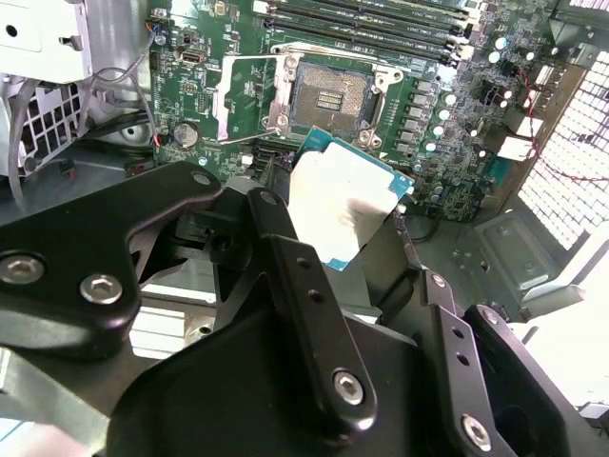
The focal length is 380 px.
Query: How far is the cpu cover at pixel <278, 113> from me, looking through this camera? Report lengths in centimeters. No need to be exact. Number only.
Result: 30
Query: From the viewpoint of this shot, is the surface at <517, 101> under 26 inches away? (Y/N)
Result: Y
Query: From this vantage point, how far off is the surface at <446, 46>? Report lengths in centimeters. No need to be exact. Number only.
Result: 27
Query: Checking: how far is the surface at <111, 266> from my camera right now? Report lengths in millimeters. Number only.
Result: 68
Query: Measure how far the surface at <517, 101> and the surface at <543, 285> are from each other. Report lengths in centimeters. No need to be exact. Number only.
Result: 15
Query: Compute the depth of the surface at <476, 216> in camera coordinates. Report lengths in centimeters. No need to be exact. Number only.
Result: 36
